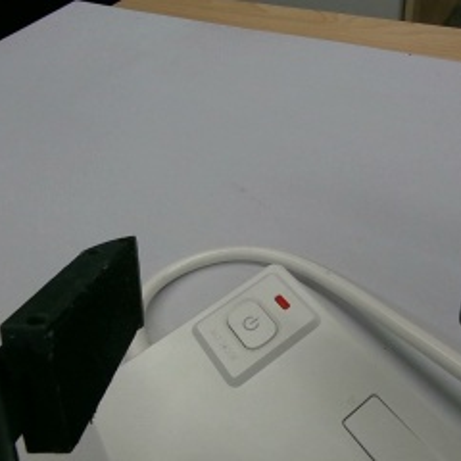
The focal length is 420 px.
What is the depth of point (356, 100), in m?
0.28
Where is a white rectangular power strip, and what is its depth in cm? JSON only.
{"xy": [260, 387], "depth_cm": 13.3}
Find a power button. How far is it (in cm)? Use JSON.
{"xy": [250, 323], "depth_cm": 14.7}
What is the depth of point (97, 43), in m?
0.40
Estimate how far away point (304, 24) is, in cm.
40.7
